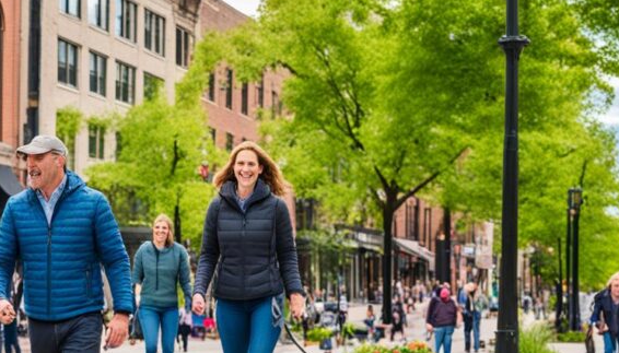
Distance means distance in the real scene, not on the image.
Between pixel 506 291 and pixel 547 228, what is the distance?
33692mm

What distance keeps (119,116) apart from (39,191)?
3357 cm

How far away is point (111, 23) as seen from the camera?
42.7 m

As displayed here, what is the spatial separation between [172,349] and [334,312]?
2276 cm

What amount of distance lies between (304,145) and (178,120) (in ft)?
13.3

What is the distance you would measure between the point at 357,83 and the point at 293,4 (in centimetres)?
303

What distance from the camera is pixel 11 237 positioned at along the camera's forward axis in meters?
6.83

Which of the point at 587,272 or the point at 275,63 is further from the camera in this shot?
the point at 587,272

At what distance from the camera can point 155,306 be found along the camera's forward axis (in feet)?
39.9

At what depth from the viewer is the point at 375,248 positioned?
76.8 metres

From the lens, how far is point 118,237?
6.86 m

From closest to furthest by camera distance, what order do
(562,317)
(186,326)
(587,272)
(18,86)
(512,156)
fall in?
(512,156)
(186,326)
(18,86)
(562,317)
(587,272)

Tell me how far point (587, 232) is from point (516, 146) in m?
38.0

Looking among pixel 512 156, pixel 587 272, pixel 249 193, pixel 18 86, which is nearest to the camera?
pixel 249 193

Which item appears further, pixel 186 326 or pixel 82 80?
pixel 82 80

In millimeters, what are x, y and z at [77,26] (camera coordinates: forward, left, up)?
(39976, 7375, 4763)

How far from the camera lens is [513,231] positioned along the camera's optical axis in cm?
1638

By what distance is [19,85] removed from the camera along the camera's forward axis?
33639mm

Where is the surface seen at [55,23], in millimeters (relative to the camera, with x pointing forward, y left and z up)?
(38255, 7729, 4663)

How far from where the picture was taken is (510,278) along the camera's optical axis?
16523 millimetres

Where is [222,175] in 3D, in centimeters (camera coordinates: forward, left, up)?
(827, 57, 1)

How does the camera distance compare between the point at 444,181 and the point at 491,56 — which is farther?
the point at 444,181

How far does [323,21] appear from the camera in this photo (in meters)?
37.7
